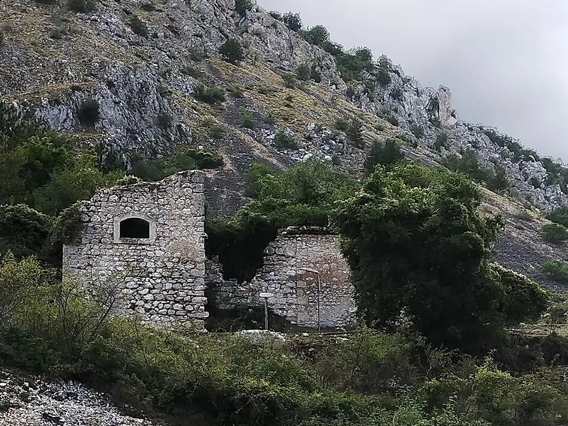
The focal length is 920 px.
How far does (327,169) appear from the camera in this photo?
4592 centimetres

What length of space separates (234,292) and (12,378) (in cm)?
1458

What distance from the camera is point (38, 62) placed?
65963mm

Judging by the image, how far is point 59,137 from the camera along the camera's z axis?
48479 mm

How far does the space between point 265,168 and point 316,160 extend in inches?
289

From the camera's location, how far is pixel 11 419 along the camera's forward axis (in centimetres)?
1649

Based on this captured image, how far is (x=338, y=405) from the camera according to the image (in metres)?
20.3

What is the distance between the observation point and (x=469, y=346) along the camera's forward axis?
91.9 feet

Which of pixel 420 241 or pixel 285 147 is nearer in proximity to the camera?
pixel 420 241

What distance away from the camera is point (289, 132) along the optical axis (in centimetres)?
7286

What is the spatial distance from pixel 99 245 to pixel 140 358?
9955mm

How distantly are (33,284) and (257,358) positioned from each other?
220 inches

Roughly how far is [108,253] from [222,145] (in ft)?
123

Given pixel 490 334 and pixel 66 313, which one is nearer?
pixel 66 313

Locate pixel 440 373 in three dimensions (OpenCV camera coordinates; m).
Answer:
(4.37, 4.49, 25.03)

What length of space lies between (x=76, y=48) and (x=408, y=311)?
47734mm

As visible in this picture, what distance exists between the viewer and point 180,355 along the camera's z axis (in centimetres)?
2107

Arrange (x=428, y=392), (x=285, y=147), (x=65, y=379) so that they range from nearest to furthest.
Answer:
(x=65, y=379), (x=428, y=392), (x=285, y=147)

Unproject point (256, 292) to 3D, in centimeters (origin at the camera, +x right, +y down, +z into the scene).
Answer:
(-96, 278, 3213)

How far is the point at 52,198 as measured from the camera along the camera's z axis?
117 feet

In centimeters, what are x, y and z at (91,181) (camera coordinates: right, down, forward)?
(-735, -115, 3667)

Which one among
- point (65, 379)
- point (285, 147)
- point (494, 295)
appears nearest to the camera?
point (65, 379)

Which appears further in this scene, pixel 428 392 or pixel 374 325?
pixel 374 325
